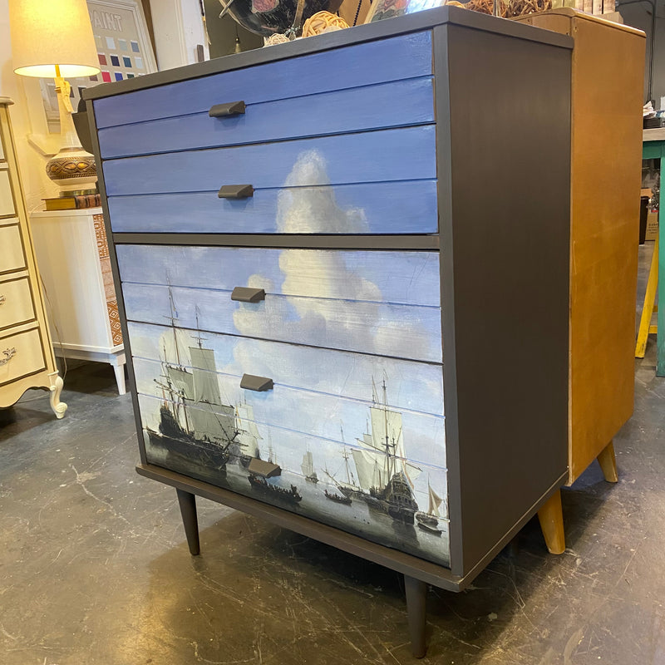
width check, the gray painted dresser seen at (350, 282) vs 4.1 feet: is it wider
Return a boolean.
false
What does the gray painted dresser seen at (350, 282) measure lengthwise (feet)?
around 3.8 feet
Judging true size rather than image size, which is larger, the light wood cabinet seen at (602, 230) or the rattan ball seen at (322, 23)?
Larger one: the light wood cabinet.
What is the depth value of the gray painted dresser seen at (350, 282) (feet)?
It's 6.0 feet away.
